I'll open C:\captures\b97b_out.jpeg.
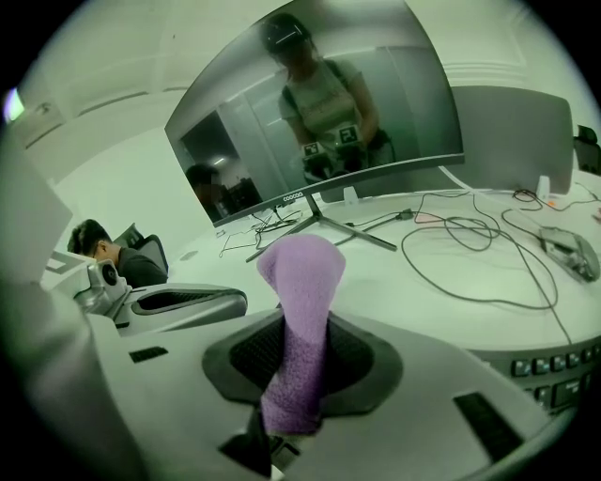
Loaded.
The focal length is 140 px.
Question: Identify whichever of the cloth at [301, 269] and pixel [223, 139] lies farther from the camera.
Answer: pixel [223, 139]

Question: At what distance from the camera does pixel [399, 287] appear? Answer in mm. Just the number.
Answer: 143

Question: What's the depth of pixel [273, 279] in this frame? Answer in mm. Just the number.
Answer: 112

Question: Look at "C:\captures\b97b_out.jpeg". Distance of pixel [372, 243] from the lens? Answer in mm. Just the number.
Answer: 228

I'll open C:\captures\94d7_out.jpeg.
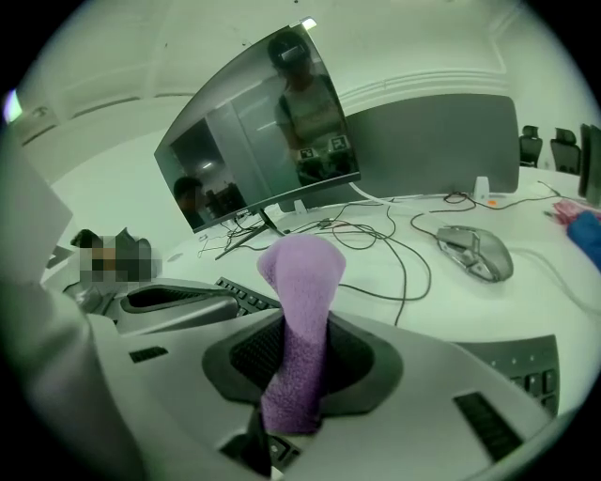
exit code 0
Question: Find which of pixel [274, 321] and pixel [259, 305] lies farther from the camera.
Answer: pixel [259, 305]

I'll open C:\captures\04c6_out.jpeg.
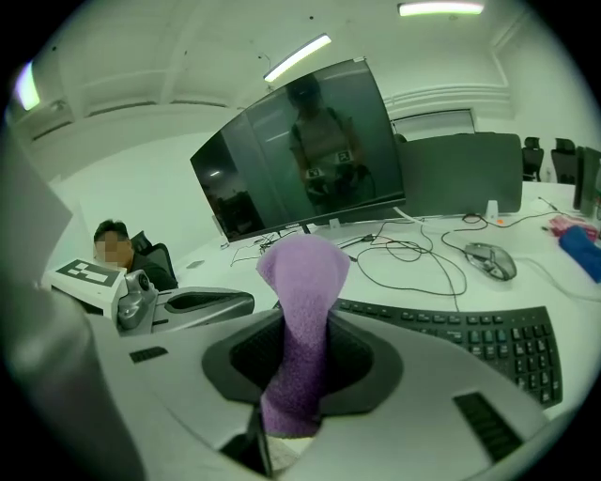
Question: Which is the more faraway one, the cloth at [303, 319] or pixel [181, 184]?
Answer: pixel [181, 184]

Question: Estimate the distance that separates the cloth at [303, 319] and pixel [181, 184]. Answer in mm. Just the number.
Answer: 2630

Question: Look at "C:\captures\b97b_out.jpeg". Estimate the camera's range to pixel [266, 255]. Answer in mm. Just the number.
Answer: 117

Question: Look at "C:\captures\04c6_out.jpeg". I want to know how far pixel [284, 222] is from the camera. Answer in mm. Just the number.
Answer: 422

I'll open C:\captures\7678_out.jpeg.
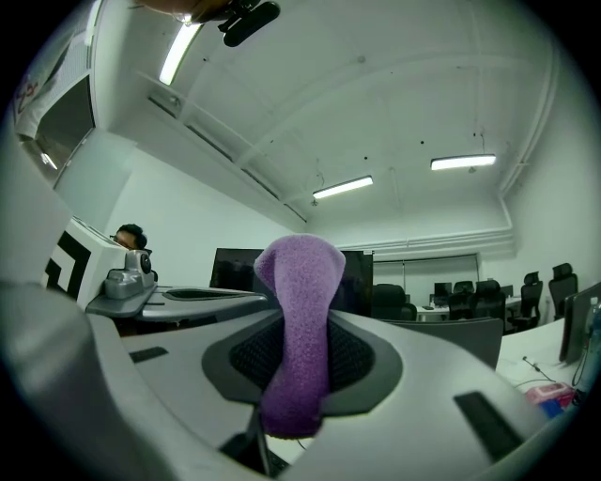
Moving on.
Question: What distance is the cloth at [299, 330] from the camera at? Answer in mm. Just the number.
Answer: 78

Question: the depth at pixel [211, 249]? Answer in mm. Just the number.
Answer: 2168

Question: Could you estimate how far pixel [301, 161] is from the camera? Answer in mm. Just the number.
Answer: 2733

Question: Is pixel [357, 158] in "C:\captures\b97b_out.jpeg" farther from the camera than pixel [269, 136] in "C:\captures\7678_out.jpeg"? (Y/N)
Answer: N

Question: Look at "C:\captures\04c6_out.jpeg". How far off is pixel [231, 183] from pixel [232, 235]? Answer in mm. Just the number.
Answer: 200

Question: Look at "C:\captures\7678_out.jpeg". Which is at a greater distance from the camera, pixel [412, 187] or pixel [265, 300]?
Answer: pixel [412, 187]

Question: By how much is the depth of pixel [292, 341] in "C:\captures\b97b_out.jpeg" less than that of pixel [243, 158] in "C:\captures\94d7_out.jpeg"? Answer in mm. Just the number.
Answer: 212

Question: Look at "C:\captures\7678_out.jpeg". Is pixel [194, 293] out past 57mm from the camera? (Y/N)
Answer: Y

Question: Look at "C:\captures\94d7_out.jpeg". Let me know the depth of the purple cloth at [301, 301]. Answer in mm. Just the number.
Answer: 89

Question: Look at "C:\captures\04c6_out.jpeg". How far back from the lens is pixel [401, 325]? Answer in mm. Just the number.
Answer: 139

